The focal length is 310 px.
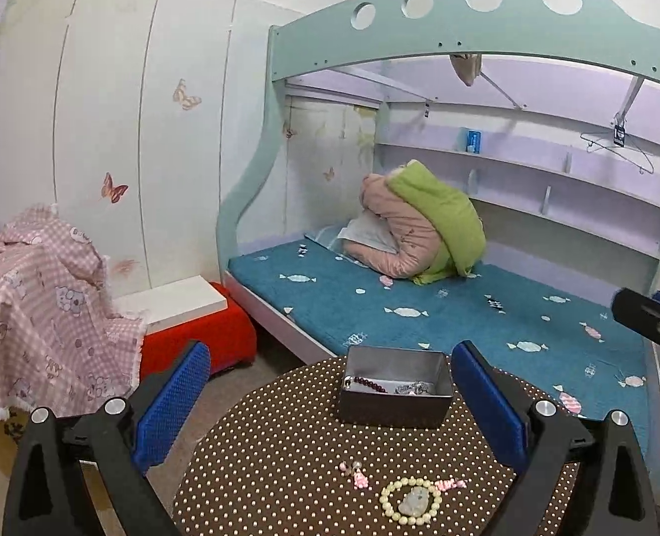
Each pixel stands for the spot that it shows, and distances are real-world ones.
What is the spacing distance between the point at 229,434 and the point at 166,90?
1.32 metres

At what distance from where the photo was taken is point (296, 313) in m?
1.14

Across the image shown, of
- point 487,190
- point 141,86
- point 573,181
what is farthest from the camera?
point 487,190

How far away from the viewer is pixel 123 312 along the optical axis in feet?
3.51

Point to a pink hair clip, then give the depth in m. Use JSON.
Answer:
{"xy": [450, 483], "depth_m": 0.272}

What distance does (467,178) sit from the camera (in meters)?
1.59

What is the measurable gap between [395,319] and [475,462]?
0.83 metres

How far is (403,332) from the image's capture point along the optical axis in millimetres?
1047

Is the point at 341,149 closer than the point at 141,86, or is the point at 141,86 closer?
the point at 141,86

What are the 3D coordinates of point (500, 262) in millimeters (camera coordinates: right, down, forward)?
(1005, -28, 1603)

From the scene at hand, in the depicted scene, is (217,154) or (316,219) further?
(316,219)

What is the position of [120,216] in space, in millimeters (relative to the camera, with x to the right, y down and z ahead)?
(-906, -213, 1082)

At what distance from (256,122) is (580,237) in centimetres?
178.9

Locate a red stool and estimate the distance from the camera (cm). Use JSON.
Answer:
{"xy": [211, 330], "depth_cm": 119.5}

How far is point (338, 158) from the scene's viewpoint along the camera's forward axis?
1818mm

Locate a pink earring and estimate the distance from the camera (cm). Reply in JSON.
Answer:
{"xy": [356, 475], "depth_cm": 29.2}

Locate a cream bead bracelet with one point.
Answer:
(411, 500)

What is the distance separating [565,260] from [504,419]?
1.74 meters

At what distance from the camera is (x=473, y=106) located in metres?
1.48

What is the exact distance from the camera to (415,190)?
1.40 m

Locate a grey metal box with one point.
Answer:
(396, 392)

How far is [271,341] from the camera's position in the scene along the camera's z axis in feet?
5.18

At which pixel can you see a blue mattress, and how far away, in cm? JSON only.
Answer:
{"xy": [455, 315], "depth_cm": 115.8}
